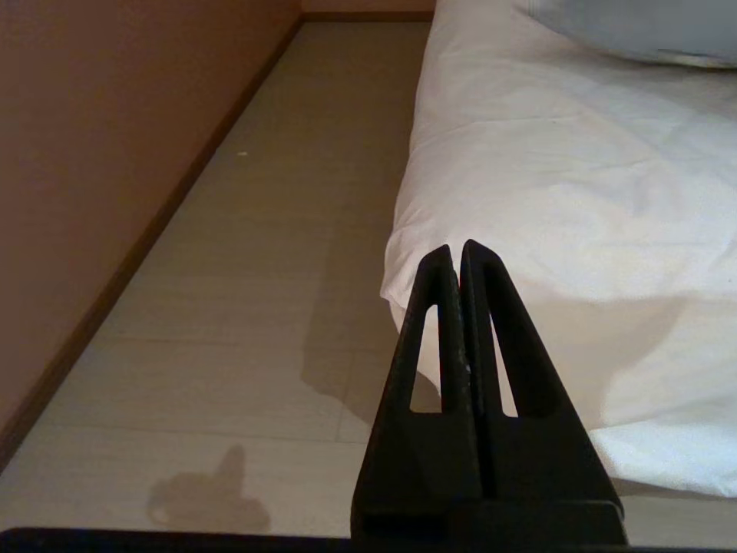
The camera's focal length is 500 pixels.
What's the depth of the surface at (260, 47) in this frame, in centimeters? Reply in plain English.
The camera is 190.7 cm from the surface at (260, 47).

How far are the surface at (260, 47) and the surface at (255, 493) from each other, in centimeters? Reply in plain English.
They're about 162.6 cm apart.

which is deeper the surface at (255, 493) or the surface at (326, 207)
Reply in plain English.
I think the surface at (326, 207).

